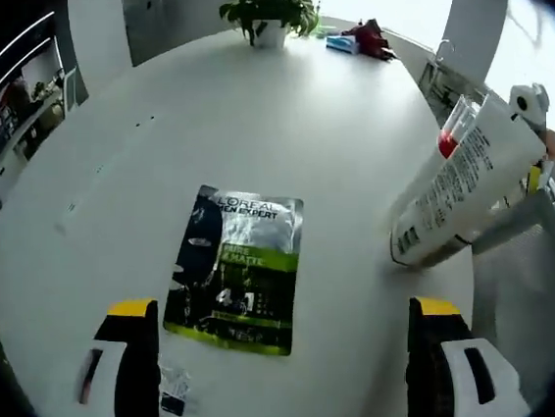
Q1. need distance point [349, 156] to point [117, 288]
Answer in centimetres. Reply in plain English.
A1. Measured in 3D, the distance from point [349, 156] to point [117, 288] is 34.6 centimetres.

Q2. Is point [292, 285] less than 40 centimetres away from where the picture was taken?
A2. yes

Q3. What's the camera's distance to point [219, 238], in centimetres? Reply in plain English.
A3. Seen from the camera, point [219, 238] lies at a depth of 20.2 centimetres.

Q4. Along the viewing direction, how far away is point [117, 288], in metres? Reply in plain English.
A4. In this image, the depth of point [117, 288] is roughly 0.163 metres.

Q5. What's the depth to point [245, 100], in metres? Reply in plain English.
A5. In camera coordinates, point [245, 100] has a depth of 0.363 metres.

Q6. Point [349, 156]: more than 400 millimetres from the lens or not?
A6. no

